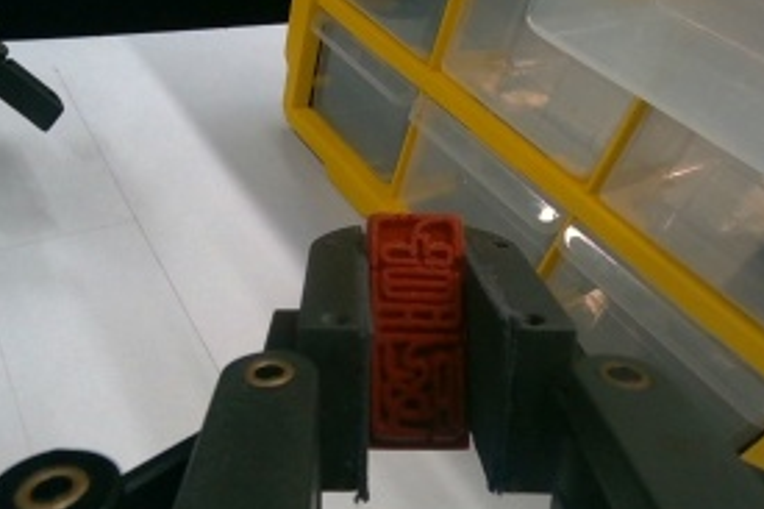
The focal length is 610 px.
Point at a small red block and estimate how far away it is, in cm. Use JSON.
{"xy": [415, 329], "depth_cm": 9.6}
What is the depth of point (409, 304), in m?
0.097
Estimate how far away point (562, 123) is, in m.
0.292
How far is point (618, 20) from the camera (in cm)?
18.5
